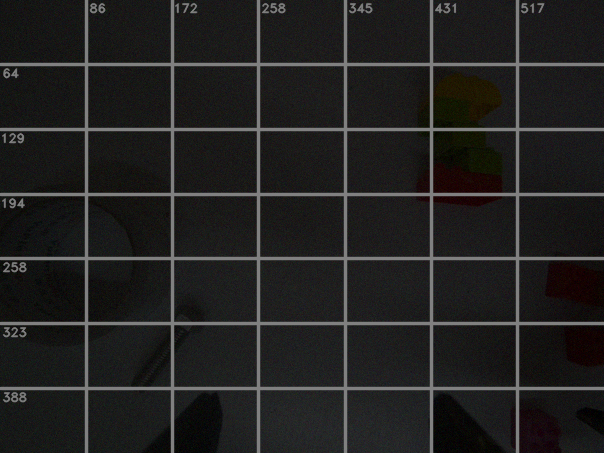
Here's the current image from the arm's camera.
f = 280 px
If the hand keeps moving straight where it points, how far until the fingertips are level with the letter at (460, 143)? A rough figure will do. 19 cm.
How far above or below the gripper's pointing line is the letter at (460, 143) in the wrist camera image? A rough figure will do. 6 cm up.
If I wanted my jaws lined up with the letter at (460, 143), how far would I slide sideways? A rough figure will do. 12 cm right.
